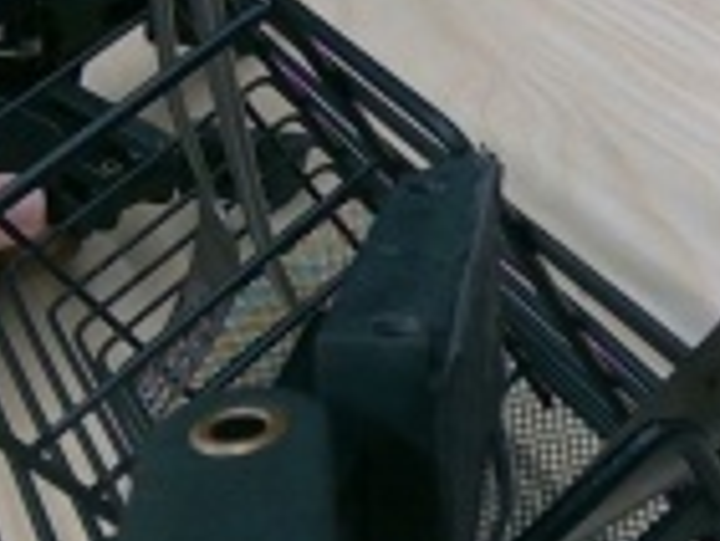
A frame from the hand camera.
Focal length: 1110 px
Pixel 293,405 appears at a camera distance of 7.4 centimetres.
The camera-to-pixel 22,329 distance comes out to 39.9 centimetres.
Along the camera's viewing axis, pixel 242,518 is 6.5 centimetres out.
